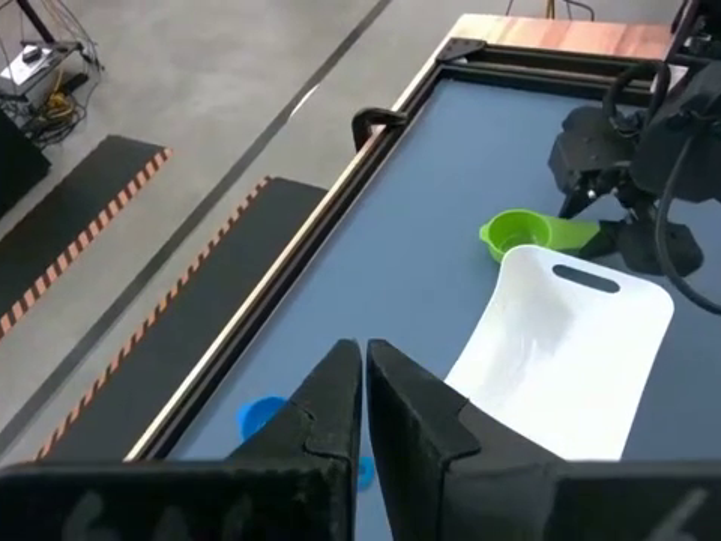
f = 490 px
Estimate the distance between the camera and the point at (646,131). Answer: roughly 0.34 m
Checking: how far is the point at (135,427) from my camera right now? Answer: roughly 1.54 m
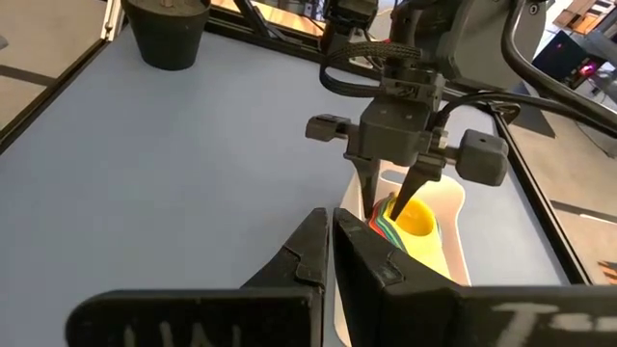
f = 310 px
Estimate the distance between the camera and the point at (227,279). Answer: roughly 0.31 m
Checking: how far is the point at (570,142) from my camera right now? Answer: roughly 2.84 m
